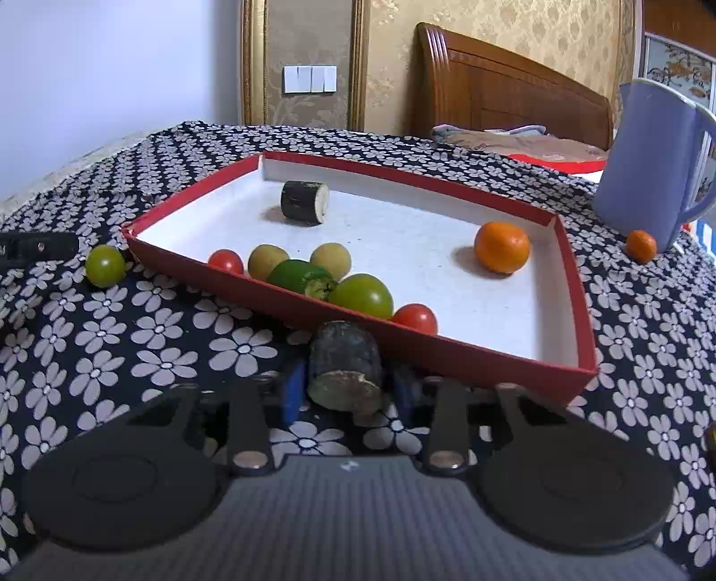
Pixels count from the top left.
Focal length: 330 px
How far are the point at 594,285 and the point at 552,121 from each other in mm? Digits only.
1661
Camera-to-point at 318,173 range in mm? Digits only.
337
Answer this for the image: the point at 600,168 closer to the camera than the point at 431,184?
no
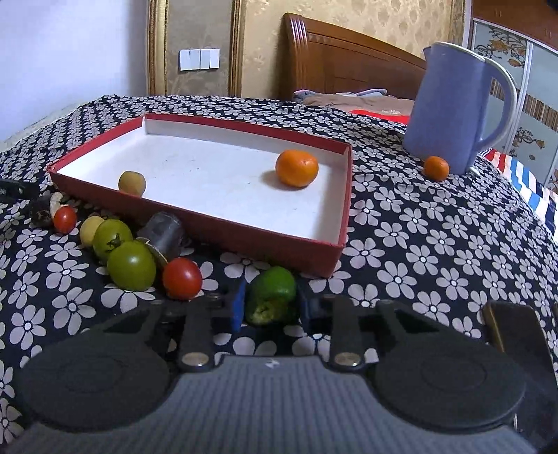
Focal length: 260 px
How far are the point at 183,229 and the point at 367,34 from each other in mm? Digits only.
1769
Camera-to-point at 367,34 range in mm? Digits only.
1276
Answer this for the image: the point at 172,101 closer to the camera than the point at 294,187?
no
